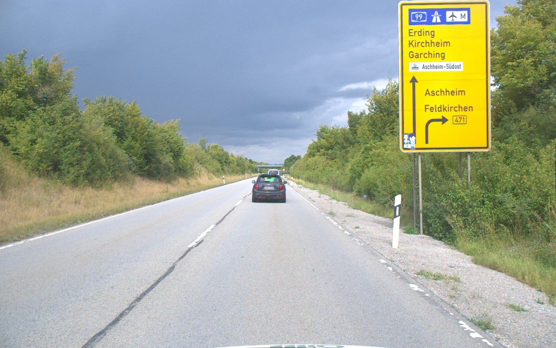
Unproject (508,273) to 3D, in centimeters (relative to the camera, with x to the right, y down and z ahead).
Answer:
(373, 161, 773)

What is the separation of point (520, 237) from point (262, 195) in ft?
44.2

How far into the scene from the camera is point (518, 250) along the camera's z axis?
30.6ft

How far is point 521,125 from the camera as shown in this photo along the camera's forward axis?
1522 centimetres

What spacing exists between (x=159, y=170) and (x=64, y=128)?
17380 millimetres

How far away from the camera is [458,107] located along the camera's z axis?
12354mm

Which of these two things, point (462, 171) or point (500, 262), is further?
point (462, 171)

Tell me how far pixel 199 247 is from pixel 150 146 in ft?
102

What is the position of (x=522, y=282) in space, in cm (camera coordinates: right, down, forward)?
(368, 162, 717)

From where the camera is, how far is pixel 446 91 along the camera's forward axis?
12.4 meters

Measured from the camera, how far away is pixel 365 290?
6.05 meters

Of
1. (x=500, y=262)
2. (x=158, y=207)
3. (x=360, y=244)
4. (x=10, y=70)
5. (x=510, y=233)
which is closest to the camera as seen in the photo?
(x=500, y=262)

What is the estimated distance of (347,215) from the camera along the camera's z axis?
1777cm

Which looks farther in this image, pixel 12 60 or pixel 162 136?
pixel 162 136

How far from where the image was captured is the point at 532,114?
15.6 meters

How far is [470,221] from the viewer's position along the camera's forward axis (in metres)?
12.0

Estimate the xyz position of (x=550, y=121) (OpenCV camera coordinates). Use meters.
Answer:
(7.82, -1.38, 13.67)

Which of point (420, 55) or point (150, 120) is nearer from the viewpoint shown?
point (420, 55)

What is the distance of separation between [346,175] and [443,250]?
28663mm

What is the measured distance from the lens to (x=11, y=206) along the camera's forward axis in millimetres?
16919

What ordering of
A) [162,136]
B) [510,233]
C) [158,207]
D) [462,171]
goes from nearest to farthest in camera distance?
[510,233], [462,171], [158,207], [162,136]

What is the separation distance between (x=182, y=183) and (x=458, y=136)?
3603cm

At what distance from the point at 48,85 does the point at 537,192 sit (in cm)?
2404
